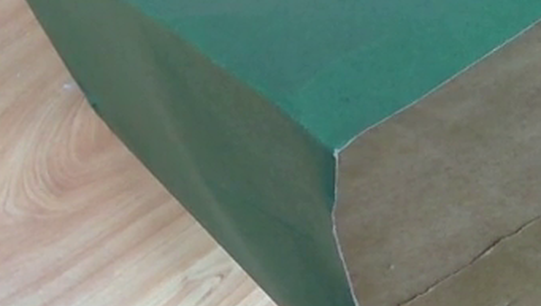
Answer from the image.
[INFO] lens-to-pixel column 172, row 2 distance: 15.8 cm
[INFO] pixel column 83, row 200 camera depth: 34.8 cm
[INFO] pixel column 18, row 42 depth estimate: 35.5 cm
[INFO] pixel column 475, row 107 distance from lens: 27.1 cm
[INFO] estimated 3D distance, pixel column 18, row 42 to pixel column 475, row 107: 21.9 cm
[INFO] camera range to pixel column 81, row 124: 35.5 cm
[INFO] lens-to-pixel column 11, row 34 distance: 35.6 cm
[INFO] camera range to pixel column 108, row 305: 34.2 cm
